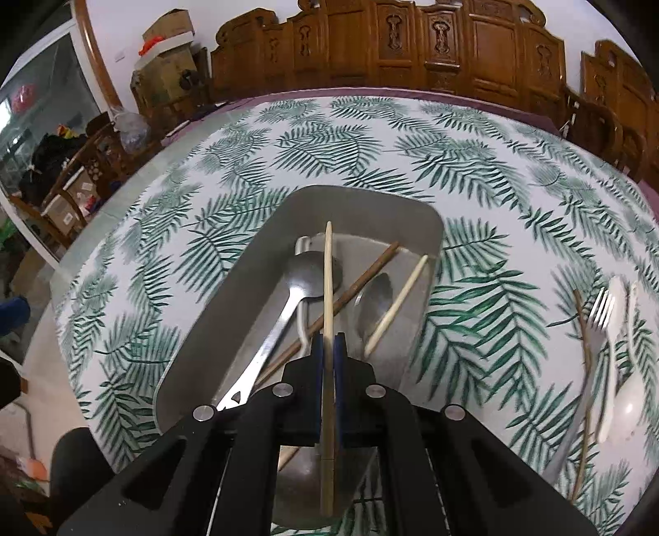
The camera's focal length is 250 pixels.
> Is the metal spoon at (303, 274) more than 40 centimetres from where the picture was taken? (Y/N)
N
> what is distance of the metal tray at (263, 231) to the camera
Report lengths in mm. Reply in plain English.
The range from the camera to the metal tray at (263, 231) is 180 millimetres.
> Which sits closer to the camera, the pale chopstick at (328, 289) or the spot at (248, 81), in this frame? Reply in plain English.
Measured from the camera, the closer of the pale chopstick at (328, 289) and the spot at (248, 81) is the pale chopstick at (328, 289).
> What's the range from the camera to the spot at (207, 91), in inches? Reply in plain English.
Measured from the camera, the spot at (207, 91) is 51.8 inches away.
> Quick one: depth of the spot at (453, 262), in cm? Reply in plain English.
From the lens, the spot at (453, 262) is about 19.7 centimetres away.
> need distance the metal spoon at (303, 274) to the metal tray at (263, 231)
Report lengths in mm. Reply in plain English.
From the metal spoon at (303, 274) to the metal tray at (263, 231) it is 45 millimetres.
